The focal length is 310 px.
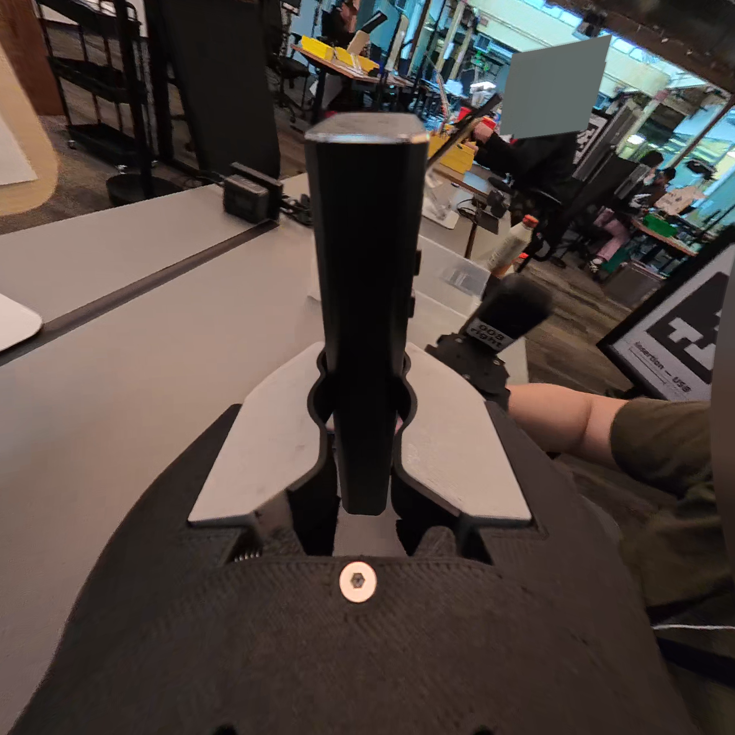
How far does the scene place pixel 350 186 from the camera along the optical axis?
0.200 feet

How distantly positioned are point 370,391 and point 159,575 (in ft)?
0.216

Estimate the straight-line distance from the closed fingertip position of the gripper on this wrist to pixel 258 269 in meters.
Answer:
0.444

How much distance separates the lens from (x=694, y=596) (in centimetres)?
28.6

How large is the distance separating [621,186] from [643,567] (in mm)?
4265

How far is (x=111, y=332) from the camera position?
34.6cm

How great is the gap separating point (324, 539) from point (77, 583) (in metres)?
0.173

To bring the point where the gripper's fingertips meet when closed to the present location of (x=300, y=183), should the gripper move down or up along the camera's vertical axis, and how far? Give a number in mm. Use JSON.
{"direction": "up", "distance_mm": 526}

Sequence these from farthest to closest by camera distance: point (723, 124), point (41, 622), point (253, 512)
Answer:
point (723, 124) → point (41, 622) → point (253, 512)

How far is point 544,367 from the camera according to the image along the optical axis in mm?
2072

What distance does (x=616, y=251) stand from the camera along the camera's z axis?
3817 mm

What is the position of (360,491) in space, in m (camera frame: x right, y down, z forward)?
(-0.003, 0.053, 0.133)

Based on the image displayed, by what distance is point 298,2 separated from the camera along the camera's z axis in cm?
361.5

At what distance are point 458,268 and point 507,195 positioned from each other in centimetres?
166.0

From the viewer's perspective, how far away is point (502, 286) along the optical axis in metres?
0.232

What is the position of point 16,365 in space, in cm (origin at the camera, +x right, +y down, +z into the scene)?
(-32.9, -0.2, 28.9)

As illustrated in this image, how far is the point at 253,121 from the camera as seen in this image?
0.917 m

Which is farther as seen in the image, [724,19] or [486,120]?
[724,19]

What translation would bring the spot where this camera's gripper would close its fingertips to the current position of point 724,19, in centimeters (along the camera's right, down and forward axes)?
(417.5, -406.2, 346.6)

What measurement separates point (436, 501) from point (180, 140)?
10.858ft

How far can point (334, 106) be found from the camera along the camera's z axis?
397.0 cm

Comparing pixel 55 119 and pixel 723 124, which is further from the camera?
pixel 723 124

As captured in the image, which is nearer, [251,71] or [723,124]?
[251,71]

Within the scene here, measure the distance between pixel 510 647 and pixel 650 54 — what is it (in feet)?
24.058

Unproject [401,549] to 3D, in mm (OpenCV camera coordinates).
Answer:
(33, 176, 298)

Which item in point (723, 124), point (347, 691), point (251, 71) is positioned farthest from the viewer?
point (723, 124)

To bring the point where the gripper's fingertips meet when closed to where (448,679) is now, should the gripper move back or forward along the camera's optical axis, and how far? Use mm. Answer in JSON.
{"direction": "back", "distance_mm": 103}
